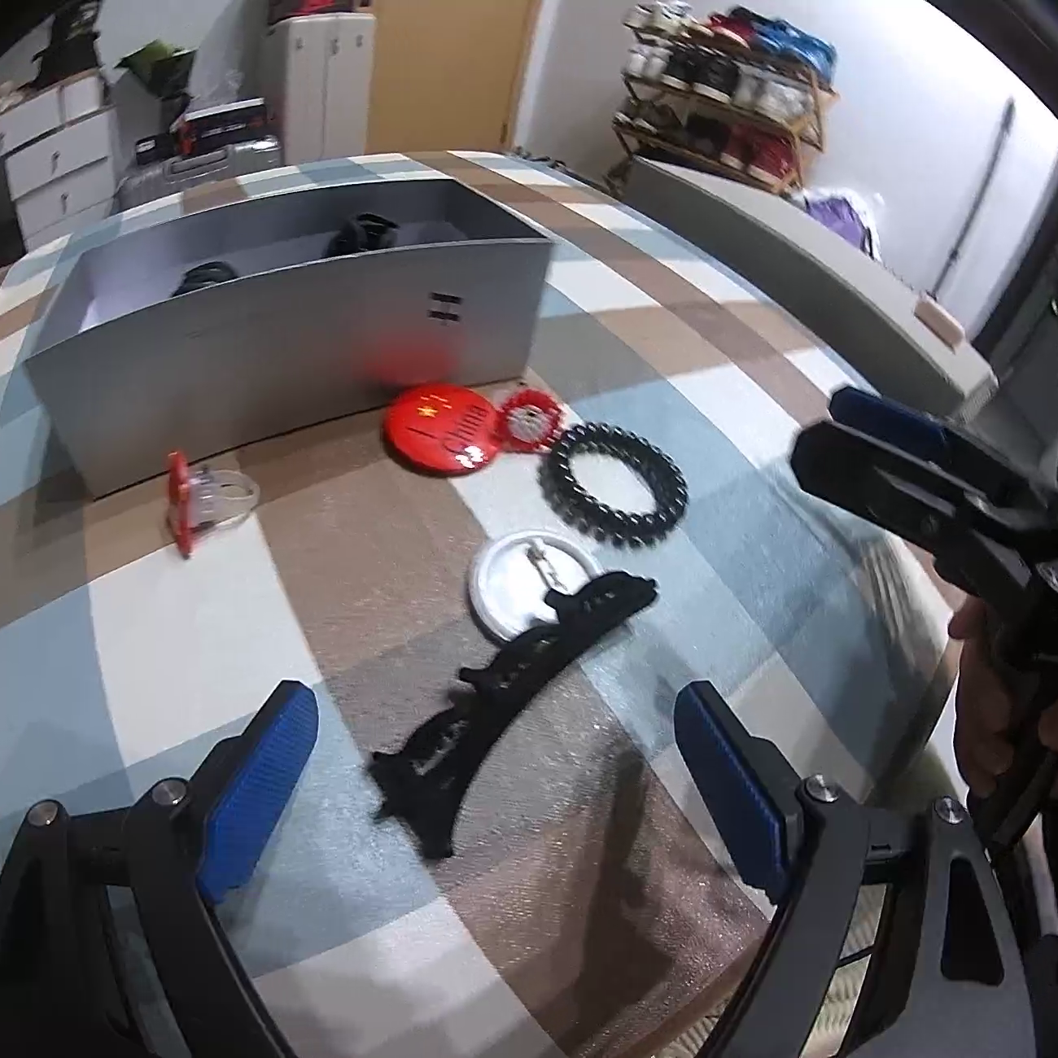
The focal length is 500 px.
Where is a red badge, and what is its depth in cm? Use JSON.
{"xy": [443, 428], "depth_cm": 17.0}
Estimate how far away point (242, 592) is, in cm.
13.2
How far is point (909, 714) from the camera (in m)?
0.141
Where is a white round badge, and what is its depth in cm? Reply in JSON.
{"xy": [520, 583], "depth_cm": 14.7}
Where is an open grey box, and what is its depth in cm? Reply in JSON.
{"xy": [284, 359], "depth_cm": 14.3}
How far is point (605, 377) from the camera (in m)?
0.215
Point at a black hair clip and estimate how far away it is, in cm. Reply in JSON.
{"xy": [496, 692], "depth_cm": 12.6}
